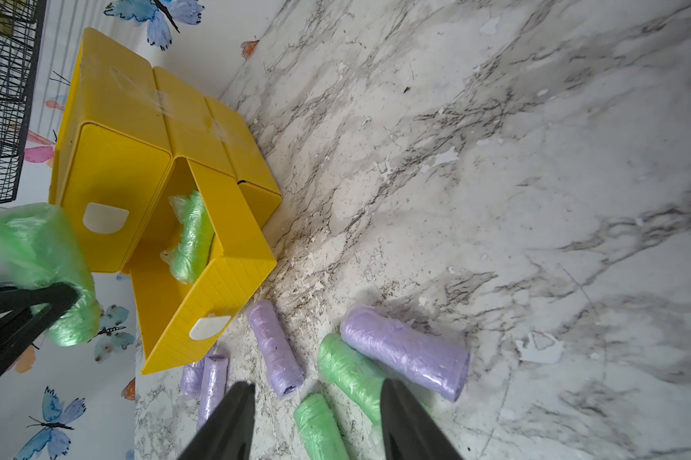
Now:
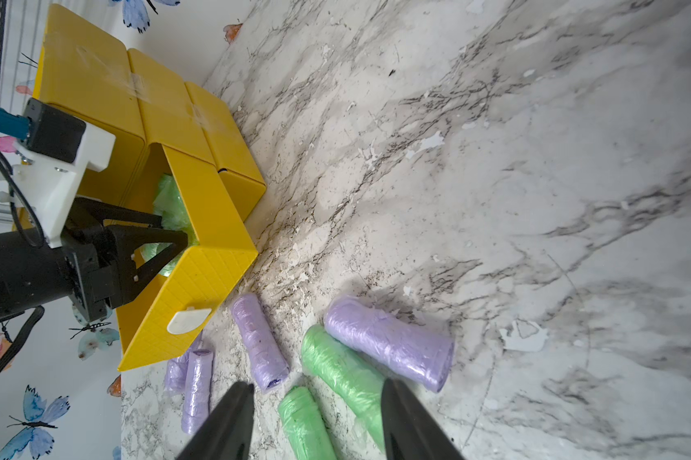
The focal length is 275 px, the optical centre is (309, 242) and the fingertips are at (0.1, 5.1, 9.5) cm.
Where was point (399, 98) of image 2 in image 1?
[413, 114]
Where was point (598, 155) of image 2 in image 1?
[612, 172]
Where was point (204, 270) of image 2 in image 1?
[226, 279]
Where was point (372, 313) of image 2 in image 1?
[388, 323]
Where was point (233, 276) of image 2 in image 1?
[253, 285]
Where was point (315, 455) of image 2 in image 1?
out of view
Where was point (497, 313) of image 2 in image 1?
[513, 324]
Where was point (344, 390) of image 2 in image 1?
[361, 398]
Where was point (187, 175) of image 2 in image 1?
[210, 187]
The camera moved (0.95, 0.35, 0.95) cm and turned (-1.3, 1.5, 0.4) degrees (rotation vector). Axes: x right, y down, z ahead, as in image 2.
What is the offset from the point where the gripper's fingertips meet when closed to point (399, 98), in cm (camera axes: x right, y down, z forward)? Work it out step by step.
Match in image 1: (413, 114)
Lens distortion: small
Without the rotation = (413, 114) rotated by (1.3, -1.5, -0.4) degrees = (405, 107)
Parallax in y = 107 - 98 = 9 px, too small to triangulate
Depth ≈ 26.3 cm
Right of the camera ≈ 8.6 cm
Down from the camera ≈ -12.9 cm
From the fingertips = (right, down, depth) - fingertips = (8.6, -12.9, 26.3) - (0.1, 5.1, 9.5) = (8.5, -18.0, 16.8) cm
Between the fingers? no
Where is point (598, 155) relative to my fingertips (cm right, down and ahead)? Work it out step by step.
Match in image 1: (612, 172)
Lens distortion: small
Without the rotation = (612, 172) rotated by (1.3, -1.5, -0.4) degrees = (598, 165)
Parallax in y = 165 - 155 = 10 px
Pixels from centre = 165 - 242 = -77 px
Depth = (focal length × move down - pixels from centre × move ahead) / parallax = (275 × 0.35 - (-77) × 0.95) / 10 = (96.25 - (-73.15)) / 10 = 169.4 / 10 = 16.9 cm
Right of the camera ≈ 17.8 cm
Down from the camera ≈ -5.0 cm
From the fingertips = (right, down, depth) - fingertips = (17.8, -5.0, 16.9) - (0.1, 5.1, 9.5) = (17.7, -10.1, 7.4) cm
Between the fingers? no
